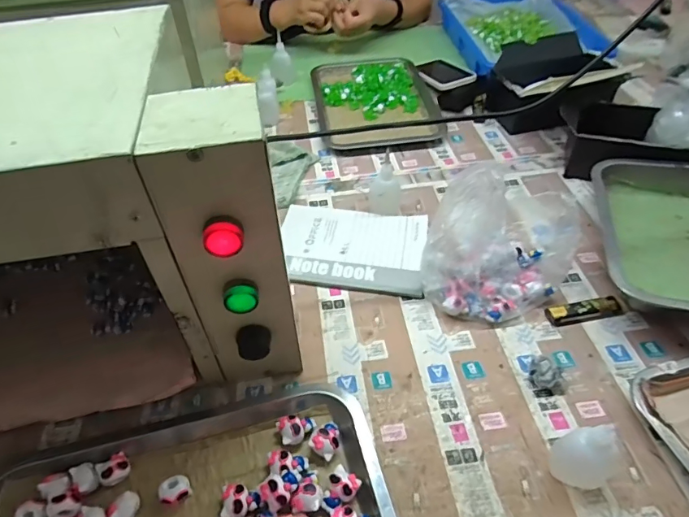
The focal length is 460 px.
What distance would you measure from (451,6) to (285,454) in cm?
98.6

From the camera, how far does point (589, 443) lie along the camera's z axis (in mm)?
370

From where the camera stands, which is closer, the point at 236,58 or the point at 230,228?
the point at 230,228

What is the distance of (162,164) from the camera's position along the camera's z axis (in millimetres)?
281

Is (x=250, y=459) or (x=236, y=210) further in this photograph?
(x=250, y=459)

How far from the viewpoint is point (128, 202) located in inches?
11.63

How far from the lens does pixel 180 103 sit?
1.032 feet

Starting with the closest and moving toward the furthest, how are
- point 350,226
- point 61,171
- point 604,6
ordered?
point 61,171 → point 350,226 → point 604,6

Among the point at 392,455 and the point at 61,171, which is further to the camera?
the point at 392,455

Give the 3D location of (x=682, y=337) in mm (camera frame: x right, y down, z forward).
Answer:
(353, 83, 497)

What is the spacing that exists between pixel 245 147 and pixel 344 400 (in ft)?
0.854

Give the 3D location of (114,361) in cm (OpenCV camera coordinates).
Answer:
(-24.6, 11.0, 47.7)

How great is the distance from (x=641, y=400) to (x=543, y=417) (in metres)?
0.086

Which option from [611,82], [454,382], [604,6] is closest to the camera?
[454,382]

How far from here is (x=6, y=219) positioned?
298mm

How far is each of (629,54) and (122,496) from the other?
3.390ft

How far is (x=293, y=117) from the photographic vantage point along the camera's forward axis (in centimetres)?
82.8

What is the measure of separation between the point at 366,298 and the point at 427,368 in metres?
0.112

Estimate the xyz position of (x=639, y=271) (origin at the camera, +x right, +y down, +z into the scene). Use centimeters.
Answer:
(32.7, 1.5, 52.6)

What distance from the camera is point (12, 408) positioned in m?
0.441

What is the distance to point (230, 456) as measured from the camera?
0.416 meters

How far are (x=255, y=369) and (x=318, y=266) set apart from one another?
6.55 inches

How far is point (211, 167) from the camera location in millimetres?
289
